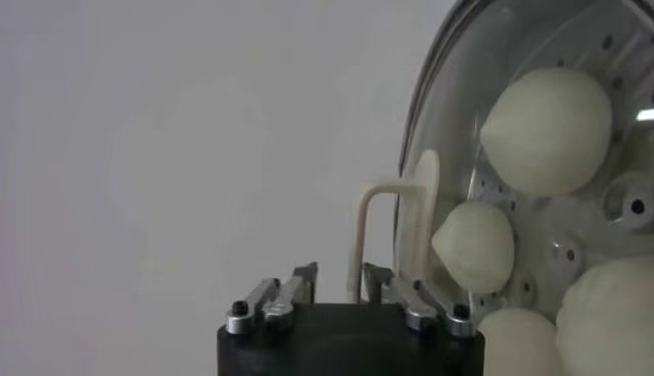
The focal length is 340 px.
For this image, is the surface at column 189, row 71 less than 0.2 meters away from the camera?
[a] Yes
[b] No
b
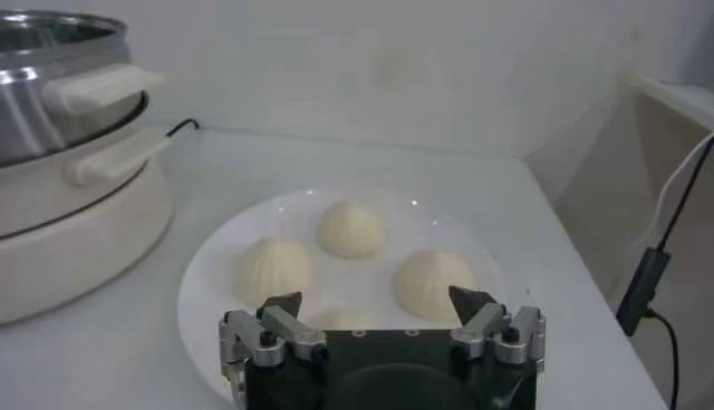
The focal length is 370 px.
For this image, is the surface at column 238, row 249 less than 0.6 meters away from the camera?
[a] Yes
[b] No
a
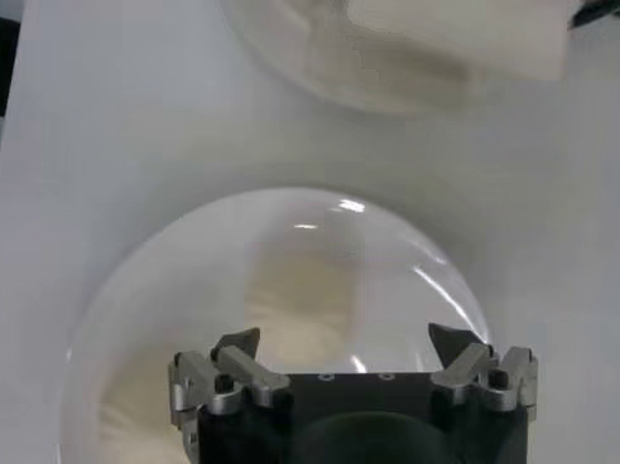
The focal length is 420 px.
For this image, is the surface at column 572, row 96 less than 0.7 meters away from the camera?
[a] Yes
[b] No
a
